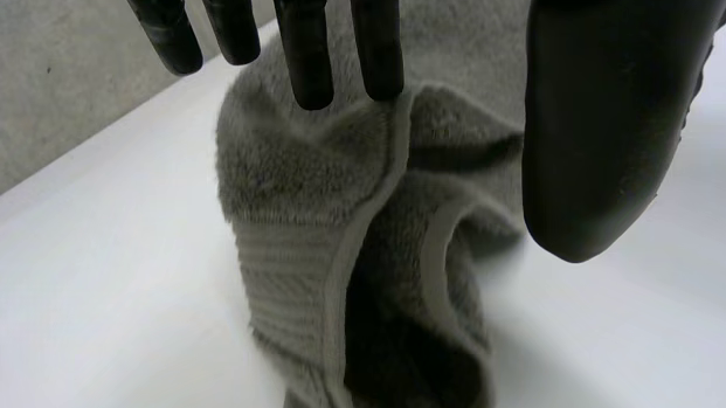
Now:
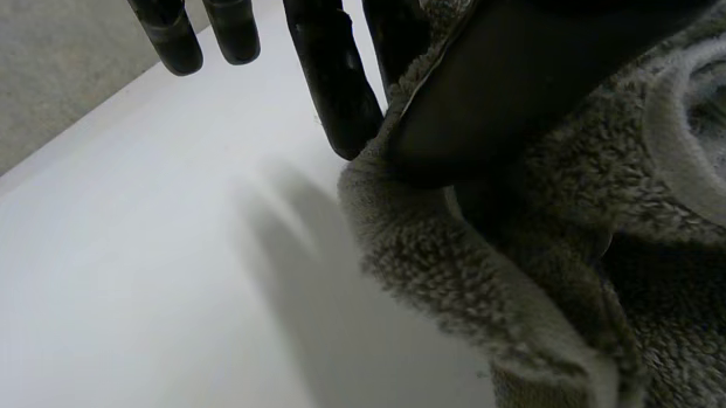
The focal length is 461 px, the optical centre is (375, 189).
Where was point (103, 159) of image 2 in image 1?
[41, 227]
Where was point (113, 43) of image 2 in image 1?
[62, 112]
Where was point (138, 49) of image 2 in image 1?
[86, 117]
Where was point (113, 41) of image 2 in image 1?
[62, 110]
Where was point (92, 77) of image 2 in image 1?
[39, 142]
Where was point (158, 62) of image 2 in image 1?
[104, 129]
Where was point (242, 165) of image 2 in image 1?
[163, 241]
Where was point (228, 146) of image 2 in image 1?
[154, 222]
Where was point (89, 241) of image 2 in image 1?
[20, 307]
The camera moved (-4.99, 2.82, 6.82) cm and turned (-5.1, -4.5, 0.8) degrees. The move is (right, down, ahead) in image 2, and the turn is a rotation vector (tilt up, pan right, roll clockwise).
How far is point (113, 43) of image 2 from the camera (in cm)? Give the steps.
Match in image 1: (62, 112)
Lens distortion: small
Corrected for the turn = (62, 112) rotated by (5.1, 4.5, -0.8) degrees = (106, 78)
Shift in y = 78 − 43 = 35 px
Pixels from centre = 78 − 189 = -111 px
Depth = (focal length × move down − pixels from centre × move ahead) ÷ shift = (461 × 2.82 − (-111) × 6.82) ÷ 35 = (1300.02 − (-757.02)) ÷ 35 = 2057.04 ÷ 35 = 58.8 cm
